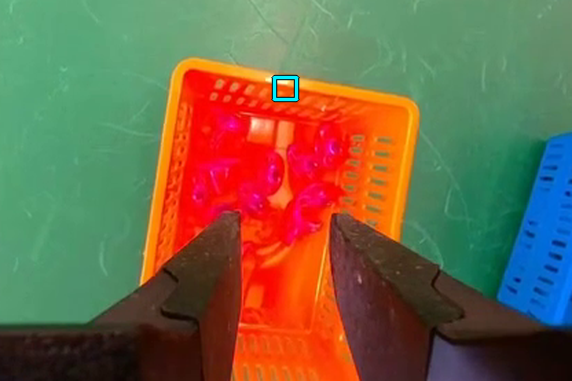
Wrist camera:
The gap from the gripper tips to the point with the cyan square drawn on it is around 4.0in.
